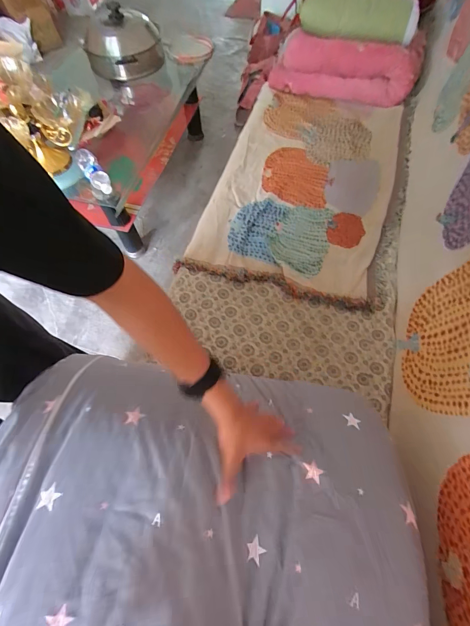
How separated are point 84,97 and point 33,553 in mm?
1392

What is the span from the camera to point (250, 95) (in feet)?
6.29

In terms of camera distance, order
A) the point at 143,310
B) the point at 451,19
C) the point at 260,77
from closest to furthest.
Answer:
the point at 143,310, the point at 451,19, the point at 260,77

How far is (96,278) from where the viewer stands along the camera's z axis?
325 mm

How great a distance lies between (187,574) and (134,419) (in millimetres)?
214

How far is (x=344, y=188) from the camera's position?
1.07 meters

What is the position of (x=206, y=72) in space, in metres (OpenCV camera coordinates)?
(-0.198, -1.690, 2.102)

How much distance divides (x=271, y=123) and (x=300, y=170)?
0.30 meters

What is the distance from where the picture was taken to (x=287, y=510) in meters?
0.43

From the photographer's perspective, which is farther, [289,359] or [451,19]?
[451,19]

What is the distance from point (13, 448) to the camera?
44.3 cm

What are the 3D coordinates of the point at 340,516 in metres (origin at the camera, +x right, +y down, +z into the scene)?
(0.150, 0.287, 0.424)

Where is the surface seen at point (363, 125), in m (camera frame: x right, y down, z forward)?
(0.524, -0.763, 1.219)

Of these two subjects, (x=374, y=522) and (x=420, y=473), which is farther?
(x=420, y=473)

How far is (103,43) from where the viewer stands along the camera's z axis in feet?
4.15

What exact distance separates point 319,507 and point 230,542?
13.2cm

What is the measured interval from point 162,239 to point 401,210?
1040mm

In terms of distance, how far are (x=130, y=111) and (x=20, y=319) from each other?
1.35 meters

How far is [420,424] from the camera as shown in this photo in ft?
2.20

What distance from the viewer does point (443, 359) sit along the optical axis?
634 millimetres

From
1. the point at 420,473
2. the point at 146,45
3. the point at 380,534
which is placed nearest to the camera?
the point at 380,534

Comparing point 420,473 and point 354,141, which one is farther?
point 354,141

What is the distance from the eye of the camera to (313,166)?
3.708ft
